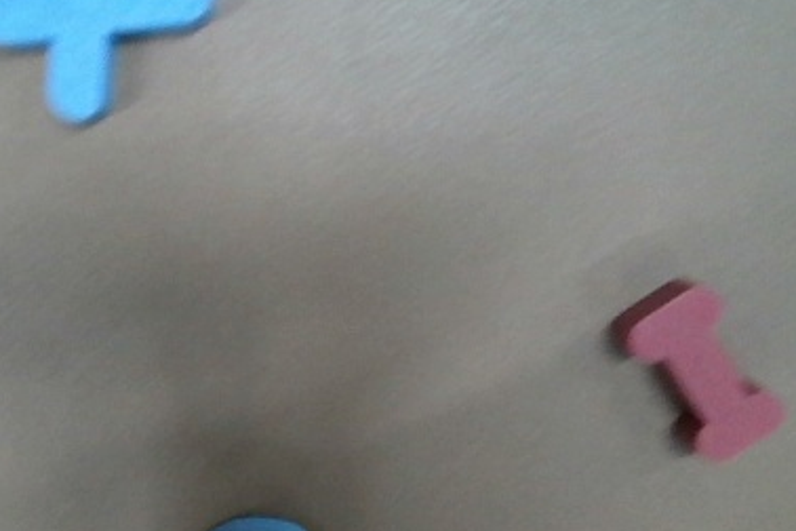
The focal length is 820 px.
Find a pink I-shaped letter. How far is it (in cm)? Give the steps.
Location: (666, 331)
Edge pixels: (653, 294), (749, 445)
Size in pixels = sqrt((749 - 653)^2 + (445 - 294)^2) = 179 px
Actual size ≈ 3.3 cm
Depth = focal length * actual size / size in pixels = 820 * 3.3 / 179 = 15.1 cm
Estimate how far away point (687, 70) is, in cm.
13.6
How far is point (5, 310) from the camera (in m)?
0.145
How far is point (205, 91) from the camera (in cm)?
13.7
